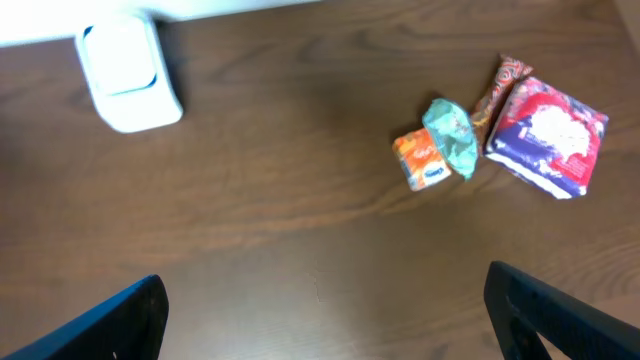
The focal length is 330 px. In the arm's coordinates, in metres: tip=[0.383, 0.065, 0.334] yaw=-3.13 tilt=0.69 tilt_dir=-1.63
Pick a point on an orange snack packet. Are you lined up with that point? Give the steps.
Orange snack packet: pixel (425, 168)
Spot straight below the gripper: (303, 273)
Error right in the image: about 0.164 m
Error up in the image: about 0.137 m
Image right, in the arm's axes = (cos(yaw), sin(yaw)) = (cos(-3.13), sin(-3.13)) = (-1.000, -0.012)
Image up, in the arm's axes = (-sin(yaw), cos(yaw)) = (0.012, -1.000)
Move = error right * image right + error up * image up = 0.164 * (-1.000, -0.012) + 0.137 * (0.012, -1.000) = (-0.162, -0.139) m
Goal = tip + move = (0.383, 0.065) + (-0.162, -0.139) = (0.221, -0.074) m
Length of the move = sqrt((-0.162)^2 + (-0.139)^2) = 0.213 m
Lined up (within 0.02 m)? 0.213 >= 0.02, so no
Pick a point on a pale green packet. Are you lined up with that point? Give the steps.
Pale green packet: pixel (445, 119)
Spot straight below the gripper: (303, 273)
Error right in the image: about 0.187 m
Error up in the image: about 0.200 m
Image right, in the arm's axes = (cos(yaw), sin(yaw)) = (cos(-3.13), sin(-3.13)) = (-1.000, -0.012)
Image up, in the arm's axes = (-sin(yaw), cos(yaw)) = (0.012, -1.000)
Move = error right * image right + error up * image up = 0.187 * (-1.000, -0.012) + 0.200 * (0.012, -1.000) = (-0.185, -0.202) m
Goal = tip + move = (0.383, 0.065) + (-0.185, -0.202) = (0.198, -0.137) m
Length of the move = sqrt((-0.185)^2 + (-0.202)^2) = 0.274 m
Lined up (within 0.02 m)? 0.274 >= 0.02, so no
